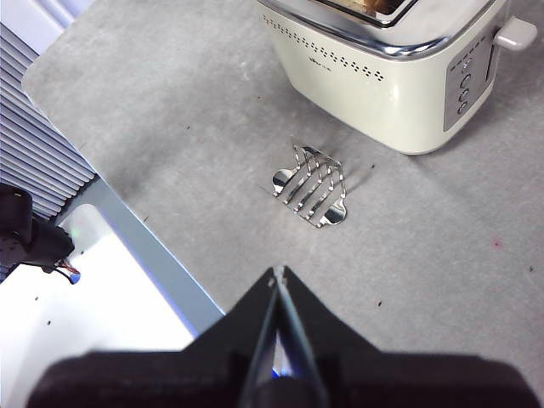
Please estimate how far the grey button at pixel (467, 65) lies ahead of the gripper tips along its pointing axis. 25.7 cm
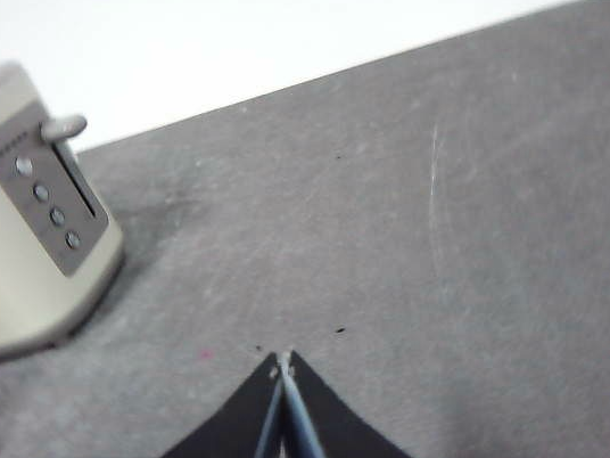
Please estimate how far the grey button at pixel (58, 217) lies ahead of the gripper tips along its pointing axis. 25.8 cm
